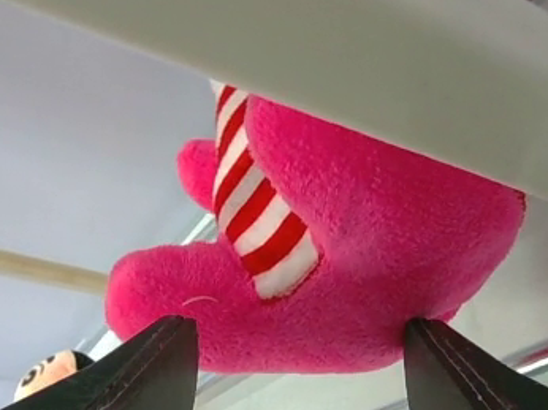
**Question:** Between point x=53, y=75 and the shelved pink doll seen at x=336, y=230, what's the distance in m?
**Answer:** 0.374 meters

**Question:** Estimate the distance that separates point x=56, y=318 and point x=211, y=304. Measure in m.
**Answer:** 0.751 meters

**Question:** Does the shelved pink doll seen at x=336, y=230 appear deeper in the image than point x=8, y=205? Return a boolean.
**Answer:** false

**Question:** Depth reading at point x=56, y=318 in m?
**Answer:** 0.833 meters

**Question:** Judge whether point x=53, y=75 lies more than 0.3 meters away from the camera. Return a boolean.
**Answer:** true

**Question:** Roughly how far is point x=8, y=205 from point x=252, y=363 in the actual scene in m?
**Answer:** 0.493 meters

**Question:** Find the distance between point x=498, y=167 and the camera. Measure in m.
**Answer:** 0.078 meters

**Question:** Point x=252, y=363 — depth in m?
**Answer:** 0.152 meters

